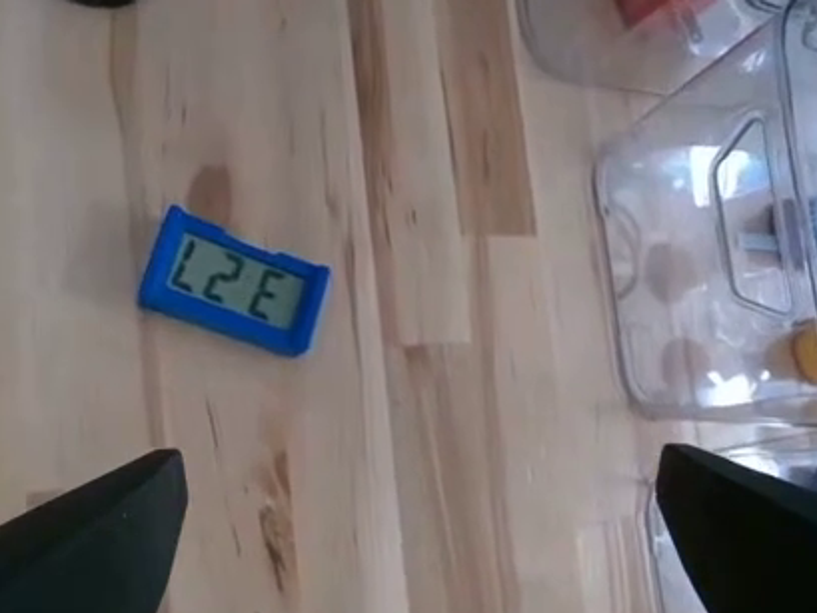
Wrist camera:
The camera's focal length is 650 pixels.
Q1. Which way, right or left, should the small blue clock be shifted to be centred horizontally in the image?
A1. right

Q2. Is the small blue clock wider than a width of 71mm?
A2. No.

